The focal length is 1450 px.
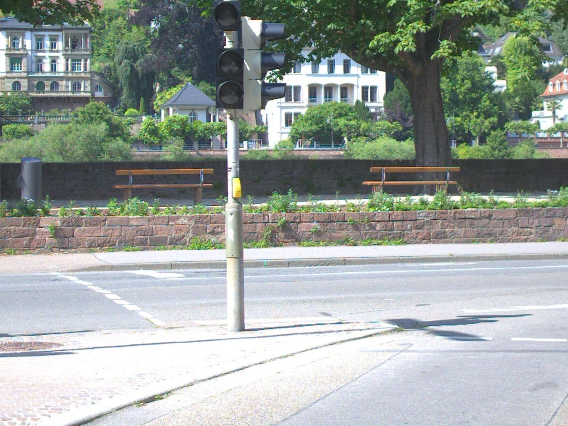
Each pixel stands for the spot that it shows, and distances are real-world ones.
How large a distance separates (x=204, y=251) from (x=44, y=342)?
44.3 ft

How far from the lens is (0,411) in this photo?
9.11 metres

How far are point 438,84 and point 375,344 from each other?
23141 millimetres

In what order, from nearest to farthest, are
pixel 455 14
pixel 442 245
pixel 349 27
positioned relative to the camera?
1. pixel 442 245
2. pixel 349 27
3. pixel 455 14

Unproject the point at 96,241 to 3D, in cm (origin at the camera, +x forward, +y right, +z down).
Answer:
(2651, -343, 51)

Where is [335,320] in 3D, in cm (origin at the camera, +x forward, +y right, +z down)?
(1552, 55, 114)

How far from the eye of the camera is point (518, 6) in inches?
1244

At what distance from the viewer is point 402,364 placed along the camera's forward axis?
11848 mm

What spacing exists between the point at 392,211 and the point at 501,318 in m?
13.0

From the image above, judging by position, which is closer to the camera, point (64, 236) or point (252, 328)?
point (252, 328)

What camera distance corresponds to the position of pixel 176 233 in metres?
26.9

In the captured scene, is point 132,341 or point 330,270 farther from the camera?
point 330,270

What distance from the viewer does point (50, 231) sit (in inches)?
1032

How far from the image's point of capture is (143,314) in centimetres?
1592

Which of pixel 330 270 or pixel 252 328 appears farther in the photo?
pixel 330 270

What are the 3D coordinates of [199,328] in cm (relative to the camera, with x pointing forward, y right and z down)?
(1480, -87, 117)

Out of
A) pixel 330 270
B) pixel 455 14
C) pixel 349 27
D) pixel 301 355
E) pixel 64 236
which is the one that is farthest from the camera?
pixel 455 14

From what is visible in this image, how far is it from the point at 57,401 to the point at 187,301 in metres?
7.99

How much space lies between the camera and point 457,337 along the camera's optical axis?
1386 cm

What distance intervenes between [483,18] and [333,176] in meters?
5.65

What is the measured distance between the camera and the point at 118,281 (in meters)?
20.6

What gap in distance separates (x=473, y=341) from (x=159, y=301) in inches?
210

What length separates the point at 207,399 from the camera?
10054 mm
